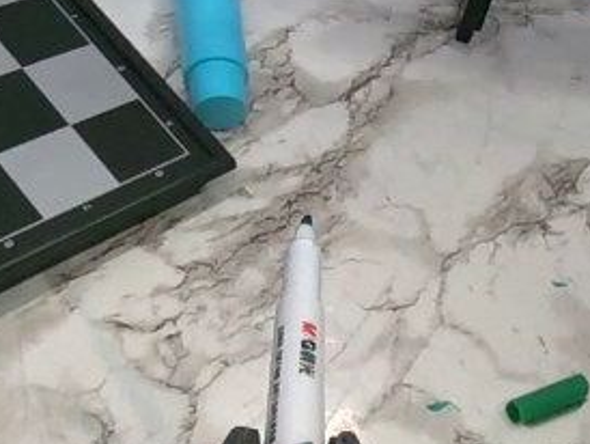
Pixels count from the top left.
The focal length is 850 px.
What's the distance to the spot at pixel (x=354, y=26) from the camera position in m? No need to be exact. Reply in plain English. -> 0.49 m, roughly.
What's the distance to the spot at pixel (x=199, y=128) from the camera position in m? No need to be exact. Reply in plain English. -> 0.39 m, roughly.
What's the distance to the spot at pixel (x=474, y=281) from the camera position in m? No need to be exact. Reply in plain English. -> 0.41 m, roughly.
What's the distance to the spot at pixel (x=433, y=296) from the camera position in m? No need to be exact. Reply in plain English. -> 0.39 m, roughly.
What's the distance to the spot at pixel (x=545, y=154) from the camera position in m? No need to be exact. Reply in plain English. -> 0.47 m, roughly.
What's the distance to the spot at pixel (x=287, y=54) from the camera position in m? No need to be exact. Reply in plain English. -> 0.46 m, roughly.
